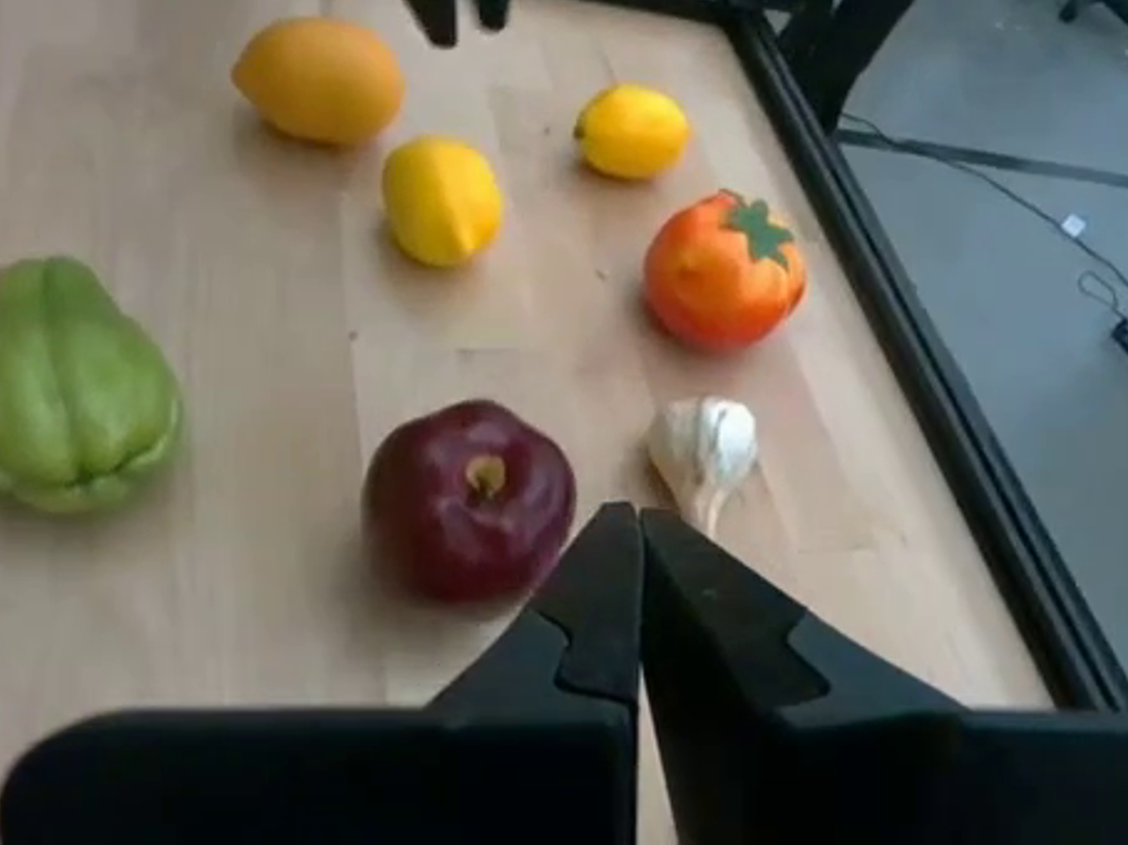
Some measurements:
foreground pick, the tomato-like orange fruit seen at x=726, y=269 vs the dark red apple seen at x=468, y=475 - the dark red apple
